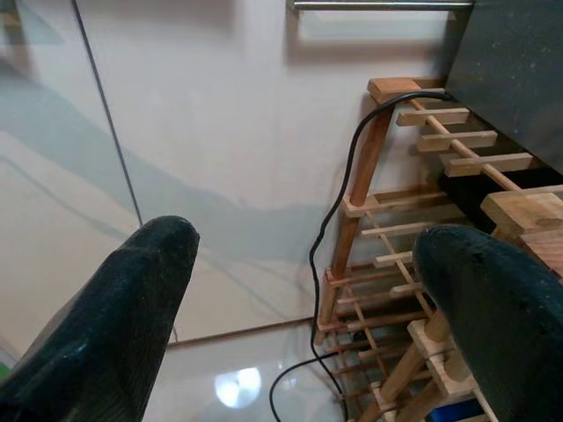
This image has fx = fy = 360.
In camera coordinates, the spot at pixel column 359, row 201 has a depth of 50.4 cm.
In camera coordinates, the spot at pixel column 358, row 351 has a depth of 77.1 cm.
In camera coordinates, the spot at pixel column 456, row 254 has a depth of 8.2 cm.
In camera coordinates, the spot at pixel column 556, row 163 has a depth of 29.6 cm.
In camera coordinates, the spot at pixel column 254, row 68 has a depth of 38.1 cm.
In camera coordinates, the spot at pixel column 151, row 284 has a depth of 7.1 cm.
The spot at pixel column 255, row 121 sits 42.4 cm from the camera.
